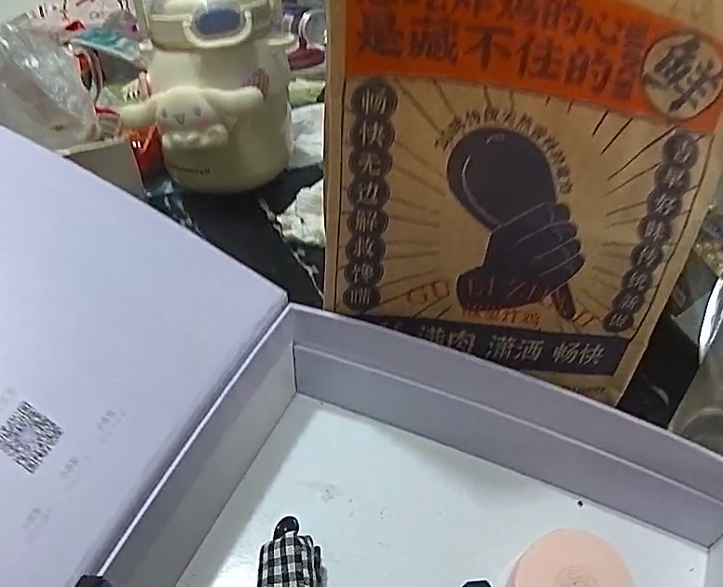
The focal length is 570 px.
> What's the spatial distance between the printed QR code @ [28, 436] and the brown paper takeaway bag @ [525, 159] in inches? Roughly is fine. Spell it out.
eight inches
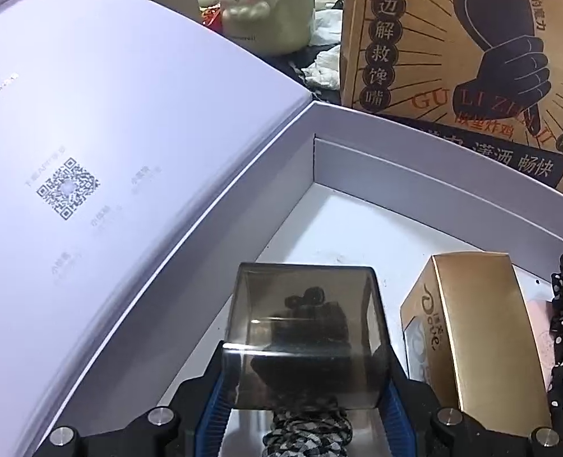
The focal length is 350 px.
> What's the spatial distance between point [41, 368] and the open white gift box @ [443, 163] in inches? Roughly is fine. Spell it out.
seven inches
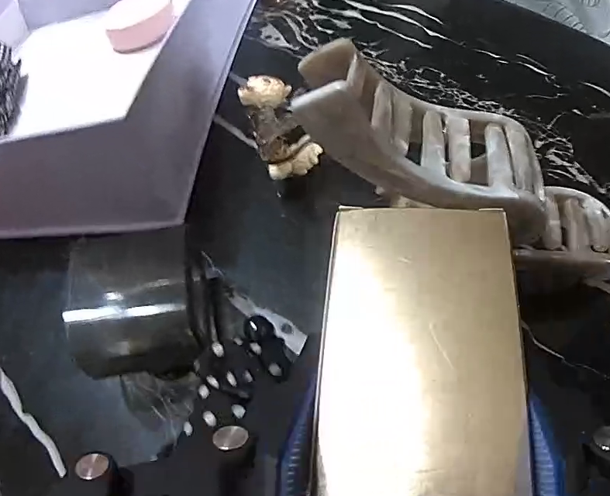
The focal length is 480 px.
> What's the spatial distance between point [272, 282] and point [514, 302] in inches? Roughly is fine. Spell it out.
four inches
